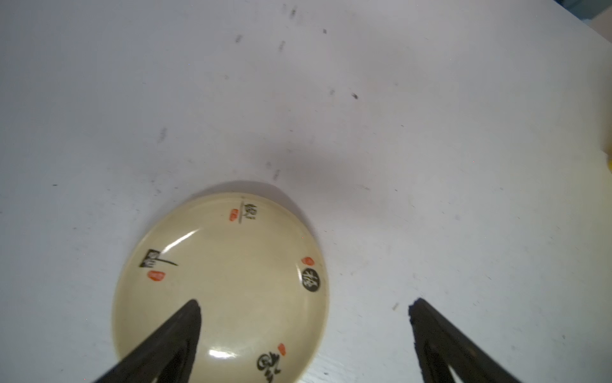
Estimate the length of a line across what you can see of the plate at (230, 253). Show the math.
Real size ≈ 16.2 cm
Edges: (117, 287), (327, 287)
Apparent size = 327 - 117 = 210 px
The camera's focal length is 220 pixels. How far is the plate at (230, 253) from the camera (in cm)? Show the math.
Depth = focal length * real size / apparent size = 220 * 16.2 / 210 = 17.0 cm
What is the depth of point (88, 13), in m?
0.178
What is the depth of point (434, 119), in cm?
23.0
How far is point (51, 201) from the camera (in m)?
0.159
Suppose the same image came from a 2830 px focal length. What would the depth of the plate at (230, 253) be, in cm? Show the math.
Depth = focal length * real size / apparent size = 2830 * 16.2 / 210 = 218.3 cm
